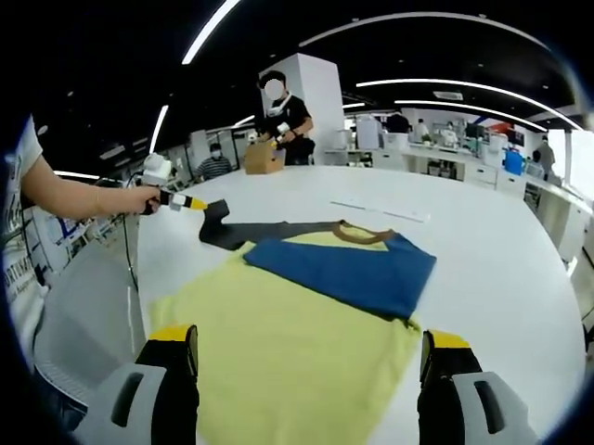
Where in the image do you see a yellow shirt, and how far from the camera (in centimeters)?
[288, 344], 20.3 centimeters

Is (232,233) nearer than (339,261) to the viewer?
No

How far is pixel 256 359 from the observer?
0.613 feet

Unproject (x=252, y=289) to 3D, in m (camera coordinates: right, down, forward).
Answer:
(-0.085, 0.079, 0.294)

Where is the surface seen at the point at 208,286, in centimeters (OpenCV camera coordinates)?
(-17.3, 8.2, 30.8)

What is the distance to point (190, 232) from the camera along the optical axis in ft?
1.813

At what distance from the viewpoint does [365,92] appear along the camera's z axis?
459.1 cm

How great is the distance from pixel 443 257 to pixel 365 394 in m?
0.273

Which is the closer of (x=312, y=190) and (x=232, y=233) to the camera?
(x=232, y=233)

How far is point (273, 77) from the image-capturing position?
1.220m

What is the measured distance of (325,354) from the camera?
0.186 m

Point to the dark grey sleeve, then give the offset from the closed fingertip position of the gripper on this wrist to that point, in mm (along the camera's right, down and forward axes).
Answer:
[269,232], offset (-100, -73, 338)

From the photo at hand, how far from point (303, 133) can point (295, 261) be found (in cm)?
140.8

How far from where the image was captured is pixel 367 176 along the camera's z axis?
0.877 m

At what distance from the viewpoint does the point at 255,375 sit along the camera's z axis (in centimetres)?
16.9

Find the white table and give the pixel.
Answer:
(484, 269)

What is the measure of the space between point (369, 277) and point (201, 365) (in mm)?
260

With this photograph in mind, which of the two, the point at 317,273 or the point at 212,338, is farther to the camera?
the point at 317,273

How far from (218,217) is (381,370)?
18.56 inches

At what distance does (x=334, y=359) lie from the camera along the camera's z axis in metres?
0.179

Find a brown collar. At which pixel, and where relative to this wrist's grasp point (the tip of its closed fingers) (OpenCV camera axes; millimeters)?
(361,236), offset (98, -60, 256)
